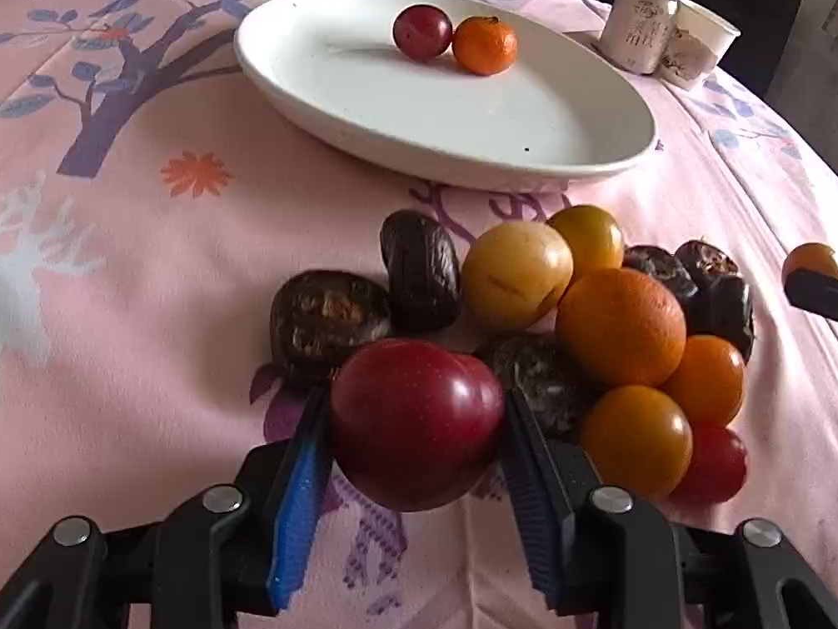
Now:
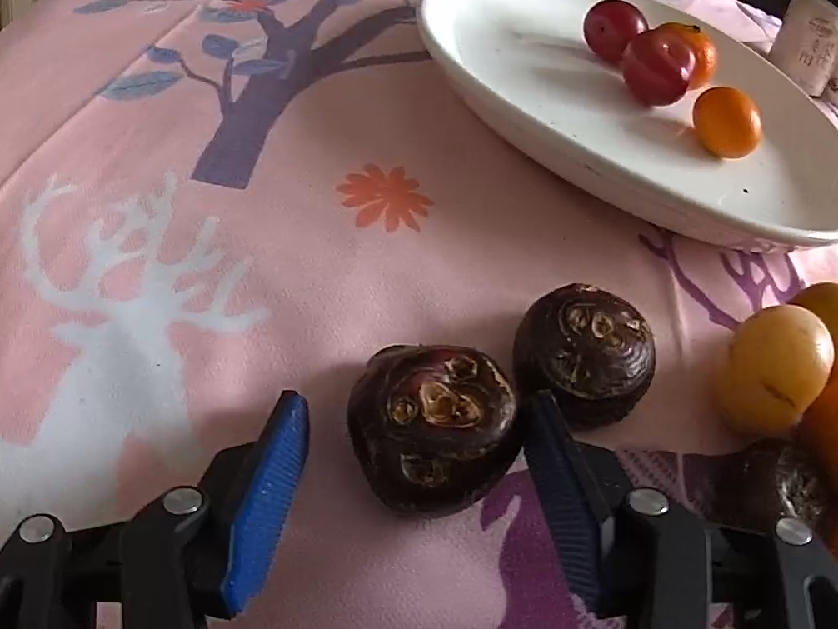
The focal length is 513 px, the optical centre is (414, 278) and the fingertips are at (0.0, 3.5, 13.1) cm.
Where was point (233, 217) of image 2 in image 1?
[84, 198]
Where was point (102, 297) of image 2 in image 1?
out of view
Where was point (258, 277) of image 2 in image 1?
[98, 237]
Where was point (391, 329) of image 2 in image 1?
[190, 264]
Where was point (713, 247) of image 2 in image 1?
[482, 192]
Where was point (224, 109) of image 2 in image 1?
[84, 120]
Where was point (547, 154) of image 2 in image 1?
[330, 134]
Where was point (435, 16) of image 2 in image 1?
[248, 35]
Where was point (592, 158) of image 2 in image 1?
[364, 132]
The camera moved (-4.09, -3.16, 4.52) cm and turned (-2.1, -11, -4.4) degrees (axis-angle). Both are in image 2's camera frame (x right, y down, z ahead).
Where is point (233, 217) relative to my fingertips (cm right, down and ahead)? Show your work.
Match in image 1: (84, 198)
Lens distortion: too large to triangulate
Depth ≈ 16.5 cm
Right of the camera ≈ -6.1 cm
Down from the camera ≈ -2.1 cm
Offset = (right, down, depth) − fingertips = (-6.1, -2.1, 16.5) − (0.0, 3.5, 13.1) = (-6.1, -5.6, 3.4) cm
Between the fingers? no
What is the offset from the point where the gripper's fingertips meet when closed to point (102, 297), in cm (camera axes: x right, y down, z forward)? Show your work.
Match in image 1: out of view, so can't triangulate
Depth ≈ 13.6 cm
Right of the camera ≈ -9.6 cm
Down from the camera ≈ 0.6 cm
Offset = (right, down, depth) − fingertips = (-9.6, 0.6, 13.6) − (0.0, 3.5, 13.1) = (-9.6, -2.9, 0.5) cm
Between the fingers? no
